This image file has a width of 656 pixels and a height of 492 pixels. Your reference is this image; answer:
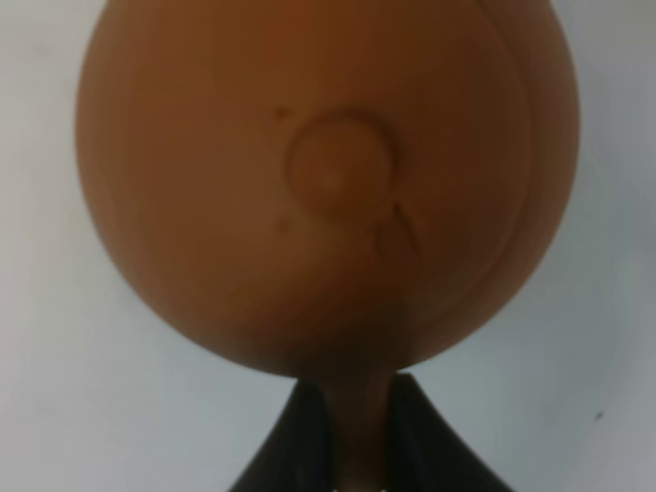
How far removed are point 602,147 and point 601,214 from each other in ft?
0.080

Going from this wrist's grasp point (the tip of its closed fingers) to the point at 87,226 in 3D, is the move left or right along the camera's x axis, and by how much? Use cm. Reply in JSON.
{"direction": "left", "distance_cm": 7.2}

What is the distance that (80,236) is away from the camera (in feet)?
0.593

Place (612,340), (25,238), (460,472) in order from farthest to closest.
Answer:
(612,340) > (25,238) > (460,472)

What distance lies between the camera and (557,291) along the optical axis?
0.227 m

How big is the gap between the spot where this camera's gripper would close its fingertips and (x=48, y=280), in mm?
104

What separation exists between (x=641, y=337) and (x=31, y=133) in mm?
225

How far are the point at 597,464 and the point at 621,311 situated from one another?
65 mm

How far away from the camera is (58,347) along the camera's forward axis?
0.607ft

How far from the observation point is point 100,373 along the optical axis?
19.0 cm

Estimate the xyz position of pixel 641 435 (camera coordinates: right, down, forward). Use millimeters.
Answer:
(127, 77, 257)

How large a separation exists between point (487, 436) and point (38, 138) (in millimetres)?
184

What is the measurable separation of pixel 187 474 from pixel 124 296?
0.064 m

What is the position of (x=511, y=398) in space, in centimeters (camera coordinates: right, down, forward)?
(6.8, 5.7, 23.6)

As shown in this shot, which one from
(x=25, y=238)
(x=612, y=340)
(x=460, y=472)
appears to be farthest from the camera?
(x=612, y=340)

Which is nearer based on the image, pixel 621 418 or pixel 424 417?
pixel 424 417

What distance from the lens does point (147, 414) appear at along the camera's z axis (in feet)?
0.647

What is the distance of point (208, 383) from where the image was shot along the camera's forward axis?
0.660 ft

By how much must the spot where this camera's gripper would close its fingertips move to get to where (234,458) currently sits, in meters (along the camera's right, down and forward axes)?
(-0.034, 0.041, 0.089)

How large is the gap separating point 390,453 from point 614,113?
16.1cm

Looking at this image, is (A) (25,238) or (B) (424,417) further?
(A) (25,238)

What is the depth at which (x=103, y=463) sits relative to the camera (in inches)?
7.75

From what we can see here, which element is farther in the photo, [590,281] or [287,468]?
[590,281]

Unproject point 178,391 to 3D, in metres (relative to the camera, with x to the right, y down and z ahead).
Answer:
(-0.048, 0.046, 0.199)

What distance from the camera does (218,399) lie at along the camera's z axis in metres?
0.203

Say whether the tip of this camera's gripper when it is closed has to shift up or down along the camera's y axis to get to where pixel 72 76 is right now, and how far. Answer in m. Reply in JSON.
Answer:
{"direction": "up", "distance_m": 0.076}

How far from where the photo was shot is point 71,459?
194 mm
